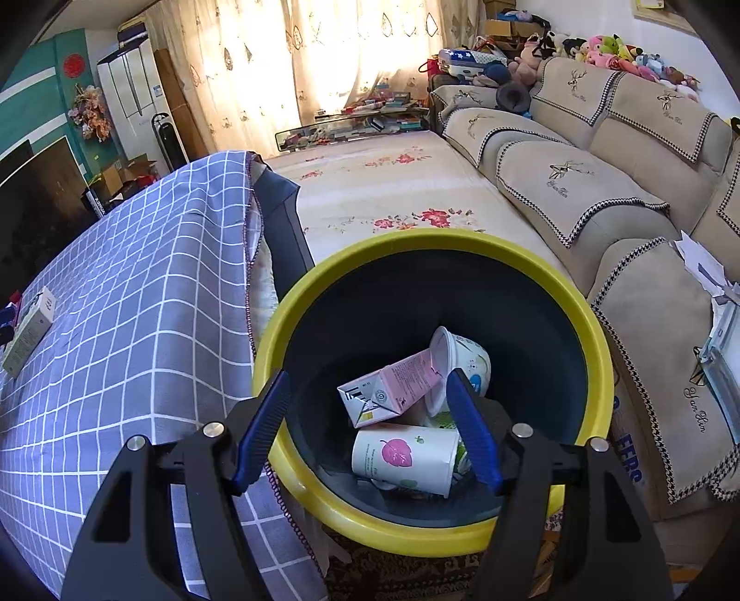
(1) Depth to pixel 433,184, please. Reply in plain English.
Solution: The camera is 1.303 metres from pixel 433,184.
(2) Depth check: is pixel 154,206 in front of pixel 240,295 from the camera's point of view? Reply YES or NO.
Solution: NO
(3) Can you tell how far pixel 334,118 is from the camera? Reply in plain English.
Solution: I'd say 2.091 metres.
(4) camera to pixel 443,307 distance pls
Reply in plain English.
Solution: Close to 0.259 metres.
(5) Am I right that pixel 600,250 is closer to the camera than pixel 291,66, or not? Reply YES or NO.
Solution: YES
